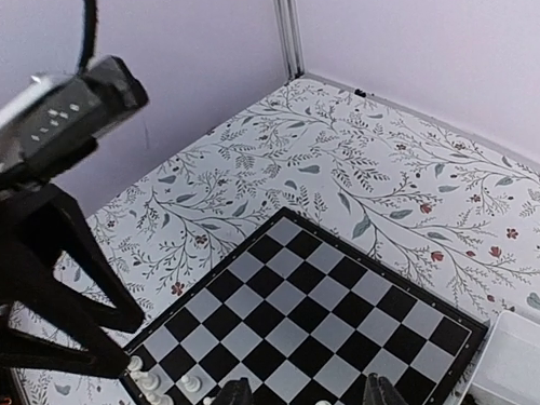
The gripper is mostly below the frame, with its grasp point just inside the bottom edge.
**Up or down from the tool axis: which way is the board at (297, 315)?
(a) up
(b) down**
b

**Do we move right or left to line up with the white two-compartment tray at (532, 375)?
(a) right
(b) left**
a

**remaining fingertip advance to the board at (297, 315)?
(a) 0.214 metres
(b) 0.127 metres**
a

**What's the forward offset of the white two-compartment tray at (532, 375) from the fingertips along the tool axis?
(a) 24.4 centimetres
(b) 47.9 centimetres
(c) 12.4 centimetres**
c

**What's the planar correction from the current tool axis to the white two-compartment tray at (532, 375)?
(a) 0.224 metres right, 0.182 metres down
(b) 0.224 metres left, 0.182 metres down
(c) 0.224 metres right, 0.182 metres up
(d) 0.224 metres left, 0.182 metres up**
a

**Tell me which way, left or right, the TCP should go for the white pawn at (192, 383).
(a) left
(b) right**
a

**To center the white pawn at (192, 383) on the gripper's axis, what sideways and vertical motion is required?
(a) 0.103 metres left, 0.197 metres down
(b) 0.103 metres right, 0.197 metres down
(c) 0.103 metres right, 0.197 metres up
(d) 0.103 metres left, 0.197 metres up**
a

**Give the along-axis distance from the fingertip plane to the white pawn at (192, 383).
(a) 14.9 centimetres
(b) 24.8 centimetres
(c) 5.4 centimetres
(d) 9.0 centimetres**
a

